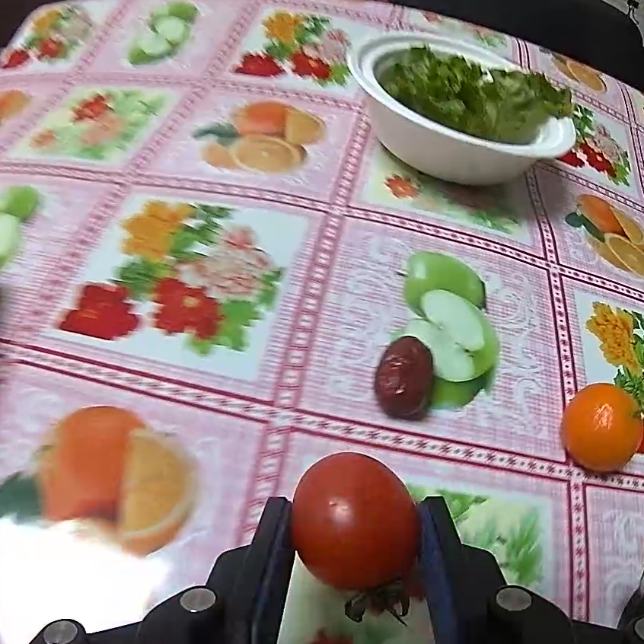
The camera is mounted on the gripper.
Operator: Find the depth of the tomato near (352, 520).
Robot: Around 104mm.
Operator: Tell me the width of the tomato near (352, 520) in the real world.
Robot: 30mm, roughly.
